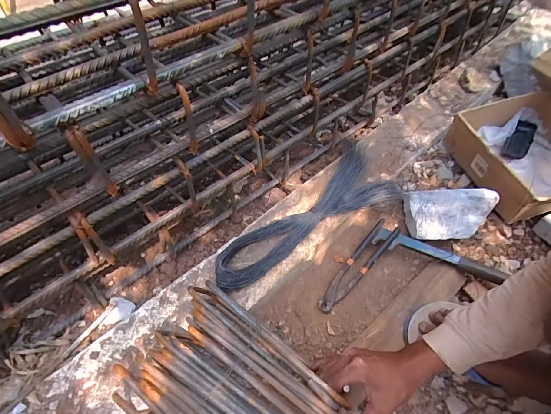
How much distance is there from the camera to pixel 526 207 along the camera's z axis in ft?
2.08

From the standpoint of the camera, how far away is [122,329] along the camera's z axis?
50.2 centimetres

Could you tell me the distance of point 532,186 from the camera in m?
0.73

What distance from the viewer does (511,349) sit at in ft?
1.33

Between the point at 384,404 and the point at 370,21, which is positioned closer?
the point at 384,404

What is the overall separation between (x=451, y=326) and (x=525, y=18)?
1.58 m

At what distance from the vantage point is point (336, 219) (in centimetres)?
63.1

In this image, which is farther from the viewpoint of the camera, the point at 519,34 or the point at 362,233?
the point at 519,34

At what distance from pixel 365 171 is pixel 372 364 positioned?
0.41 metres

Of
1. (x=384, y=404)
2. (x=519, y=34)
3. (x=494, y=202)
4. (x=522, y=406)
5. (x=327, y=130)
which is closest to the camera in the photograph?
(x=384, y=404)

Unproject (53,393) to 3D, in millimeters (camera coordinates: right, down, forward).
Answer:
(-318, 267, 454)

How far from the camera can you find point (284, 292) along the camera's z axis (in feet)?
2.02

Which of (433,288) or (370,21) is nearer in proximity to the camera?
(433,288)

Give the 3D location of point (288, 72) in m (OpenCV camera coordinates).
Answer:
(0.023, -0.238, 0.562)

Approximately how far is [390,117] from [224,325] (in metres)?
0.68

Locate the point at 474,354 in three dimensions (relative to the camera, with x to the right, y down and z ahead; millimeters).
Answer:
(256, 189, 408)

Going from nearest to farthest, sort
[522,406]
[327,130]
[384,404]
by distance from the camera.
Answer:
[384,404] < [522,406] < [327,130]

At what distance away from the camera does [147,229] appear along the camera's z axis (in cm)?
47.6

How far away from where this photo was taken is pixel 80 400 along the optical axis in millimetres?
453

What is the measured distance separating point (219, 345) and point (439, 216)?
18.92 inches

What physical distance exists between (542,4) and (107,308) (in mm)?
1904

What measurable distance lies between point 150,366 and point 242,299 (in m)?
0.20

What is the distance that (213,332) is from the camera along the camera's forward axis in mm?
400
